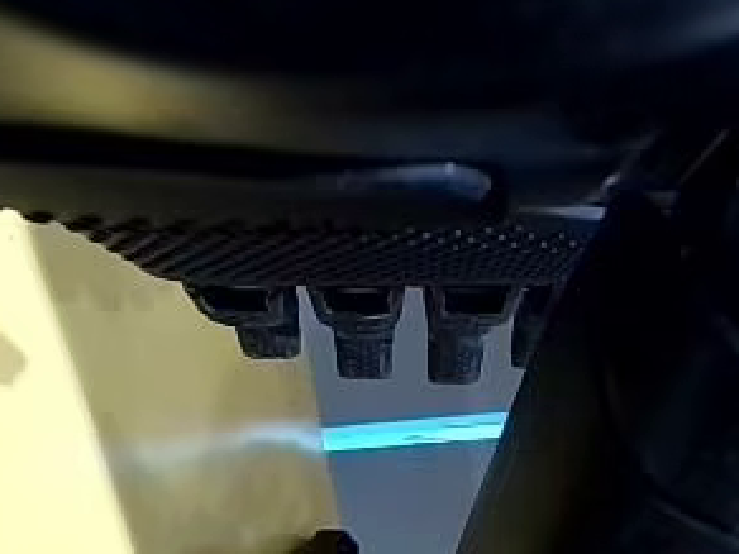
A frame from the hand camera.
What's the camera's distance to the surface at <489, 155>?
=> about 6.4 cm
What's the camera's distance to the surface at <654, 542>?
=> about 5.8 cm
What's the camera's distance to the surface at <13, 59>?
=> about 6.7 cm
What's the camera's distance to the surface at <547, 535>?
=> about 6.6 cm
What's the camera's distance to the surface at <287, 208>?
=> about 7.3 cm
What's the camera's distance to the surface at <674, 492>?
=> about 5.7 cm
